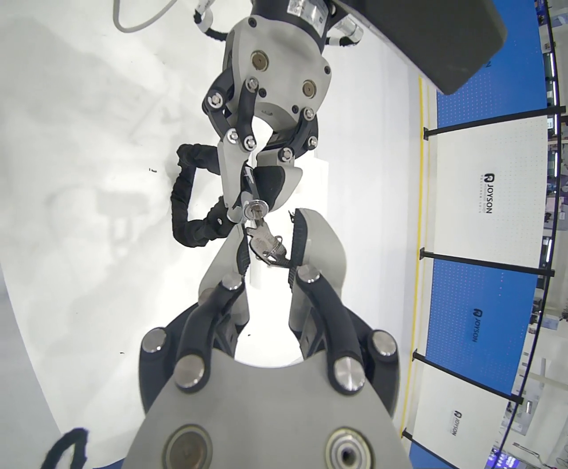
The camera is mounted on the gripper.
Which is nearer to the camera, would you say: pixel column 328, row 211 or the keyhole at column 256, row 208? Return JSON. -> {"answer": "keyhole at column 256, row 208"}
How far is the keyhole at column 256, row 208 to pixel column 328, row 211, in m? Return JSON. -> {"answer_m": 1.446}
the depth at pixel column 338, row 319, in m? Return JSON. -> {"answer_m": 0.072}
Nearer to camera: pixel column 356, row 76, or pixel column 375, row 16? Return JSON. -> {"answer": "pixel column 375, row 16"}
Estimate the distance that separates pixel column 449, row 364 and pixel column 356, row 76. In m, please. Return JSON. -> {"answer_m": 3.474}
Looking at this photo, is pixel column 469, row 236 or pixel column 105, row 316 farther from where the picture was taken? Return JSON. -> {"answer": "pixel column 469, row 236"}
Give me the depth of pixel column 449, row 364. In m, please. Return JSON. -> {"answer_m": 2.517}
